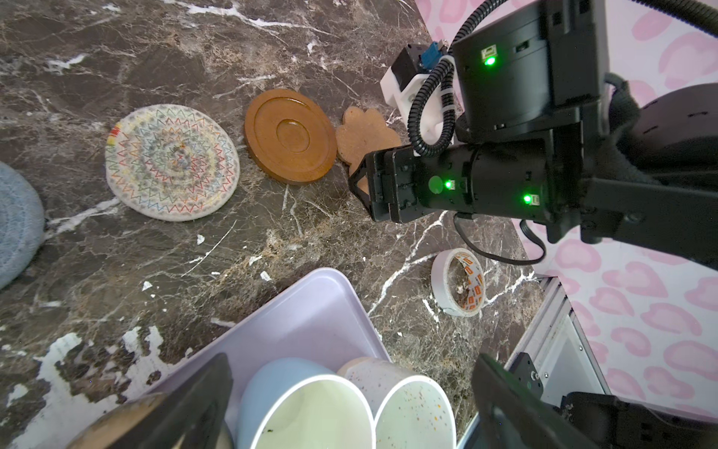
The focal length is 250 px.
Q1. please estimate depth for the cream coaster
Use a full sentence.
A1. The cream coaster has a depth from the camera of 0.231 metres.

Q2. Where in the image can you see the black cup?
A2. No black cup in view, so I can't say.

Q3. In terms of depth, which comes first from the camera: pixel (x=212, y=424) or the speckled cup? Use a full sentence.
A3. Between pixel (x=212, y=424) and the speckled cup, the one closer to the camera is pixel (x=212, y=424).

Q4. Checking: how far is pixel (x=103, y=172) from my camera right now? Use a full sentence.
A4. The estimated depth of pixel (x=103, y=172) from the camera is 0.211 metres.

